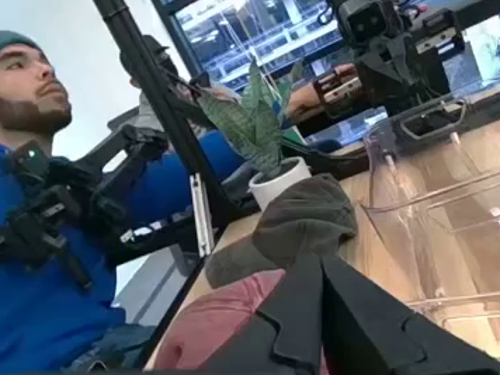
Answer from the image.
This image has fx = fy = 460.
Q: Given the gripper's current pointing direction, how far ahead of the fingertips is the grey cloth seen at (x=306, y=222) (centimetres)? Roughly is fine.
A: 40 cm
